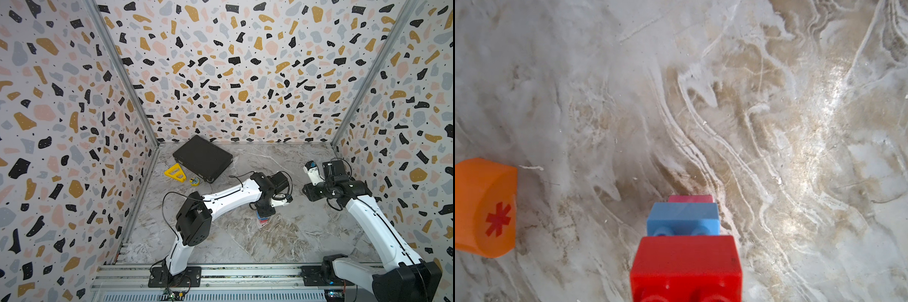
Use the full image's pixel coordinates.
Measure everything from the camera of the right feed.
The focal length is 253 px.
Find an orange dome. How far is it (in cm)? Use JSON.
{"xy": [470, 207], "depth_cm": 15.9}
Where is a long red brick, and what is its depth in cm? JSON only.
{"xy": [685, 272], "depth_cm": 7.0}
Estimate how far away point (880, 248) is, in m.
0.190
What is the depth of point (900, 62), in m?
0.157
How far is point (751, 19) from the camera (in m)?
0.154
